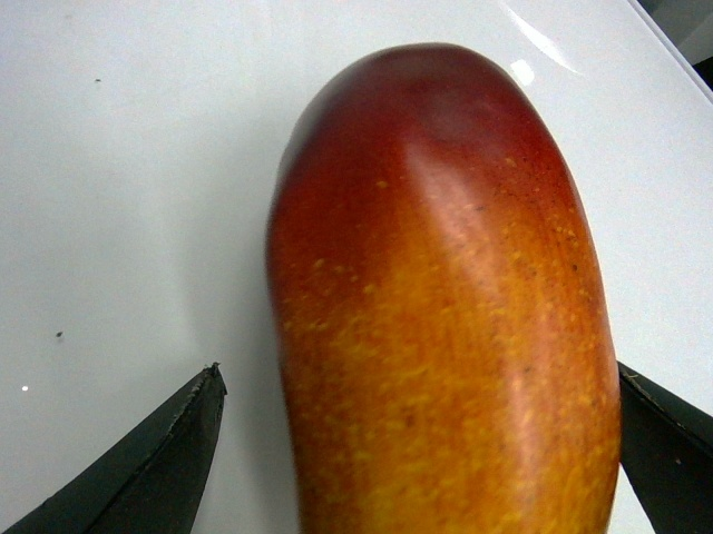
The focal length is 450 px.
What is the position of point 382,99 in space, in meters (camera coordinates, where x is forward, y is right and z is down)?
(0.073, 0.002, -0.029)

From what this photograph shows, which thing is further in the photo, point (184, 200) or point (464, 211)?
point (184, 200)

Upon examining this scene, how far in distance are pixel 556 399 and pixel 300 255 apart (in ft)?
0.142

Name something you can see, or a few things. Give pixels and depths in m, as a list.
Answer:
- mango [446, 313]: 0.062 m

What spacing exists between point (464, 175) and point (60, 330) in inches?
3.97

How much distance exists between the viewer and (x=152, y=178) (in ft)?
0.403

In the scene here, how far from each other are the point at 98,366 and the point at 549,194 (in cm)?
10.4

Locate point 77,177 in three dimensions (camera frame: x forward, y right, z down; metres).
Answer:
(0.119, -0.078, -0.027)

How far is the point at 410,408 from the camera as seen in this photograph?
0.200 ft

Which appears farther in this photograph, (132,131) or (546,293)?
(132,131)

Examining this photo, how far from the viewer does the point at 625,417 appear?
0.088 m

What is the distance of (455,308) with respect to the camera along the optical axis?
2.44 inches

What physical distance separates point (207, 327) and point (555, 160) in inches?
3.40

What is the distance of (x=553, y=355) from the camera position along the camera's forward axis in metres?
0.064

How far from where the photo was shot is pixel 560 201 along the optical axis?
0.073m

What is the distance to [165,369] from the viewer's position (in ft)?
0.350

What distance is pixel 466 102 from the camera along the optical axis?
7.4 cm

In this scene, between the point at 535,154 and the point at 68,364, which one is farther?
the point at 68,364
